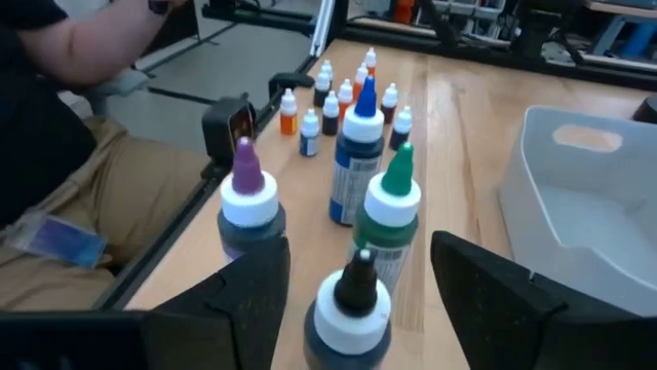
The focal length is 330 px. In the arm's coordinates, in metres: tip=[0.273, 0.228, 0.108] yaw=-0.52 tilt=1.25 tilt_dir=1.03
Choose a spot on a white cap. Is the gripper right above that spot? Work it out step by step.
White cap: pixel (352, 334)
Where the gripper would land: (362, 244)
Error right in the image ~ -0.001 m
Error up in the image ~ -0.016 m
Image right, in the arm's axes = (cos(yaw), sin(yaw)) = (cos(-0.52), sin(-0.52)) = (0.868, -0.497)
Image up, in the arm's axes = (-sin(yaw), cos(yaw)) = (0.497, 0.868)
Move = error right * image right + error up * image up = -0.001 * (0.868, -0.497) + (-0.016) * (0.497, 0.868) = (-0.009, -0.013) m
Goal = tip + move = (0.273, 0.228) + (-0.009, -0.013) = (0.264, 0.215) m
Length of the move = sqrt((-0.009)**2 + (-0.013)**2) = 0.016 m
Lined up (within 0.02 m)? 0.016 < 0.02, so yes
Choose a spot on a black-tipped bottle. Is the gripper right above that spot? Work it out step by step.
Black-tipped bottle: pixel (339, 349)
Where the gripper would land: (362, 244)
Error right in the image ~ -0.005 m
Error up in the image ~ -0.017 m
Image right, in the arm's axes = (cos(yaw), sin(yaw)) = (cos(-0.52), sin(-0.52)) = (0.868, -0.497)
Image up, in the arm's axes = (-sin(yaw), cos(yaw)) = (0.497, 0.868)
Move = error right * image right + error up * image up = -0.005 * (0.868, -0.497) + (-0.017) * (0.497, 0.868) = (-0.013, -0.012) m
Goal = tip + move = (0.273, 0.228) + (-0.013, -0.012) = (0.260, 0.216) m
Length of the move = sqrt((-0.013)**2 + (-0.012)**2) = 0.018 m
Lined up (within 0.02 m)? 0.018 < 0.02, so yes
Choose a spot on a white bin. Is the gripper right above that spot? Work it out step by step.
White bin: pixel (578, 190)
Where the gripper would land: (362, 244)
Error right in the image ~ 0.245 m
Error up in the image ~ 0.183 m
Image right, in the arm's axes = (cos(yaw), sin(yaw)) = (cos(-0.52), sin(-0.52)) = (0.868, -0.497)
Image up, in the arm's axes = (-sin(yaw), cos(yaw)) = (0.497, 0.868)
Move = error right * image right + error up * image up = 0.245 * (0.868, -0.497) + 0.183 * (0.497, 0.868) = (0.304, 0.037) m
Goal = tip + move = (0.273, 0.228) + (0.304, 0.037) = (0.577, 0.265) m
Length of the move = sqrt(0.304**2 + 0.037**2) = 0.306 m
Lined up (within 0.02 m)? 0.306 >= 0.02, so no
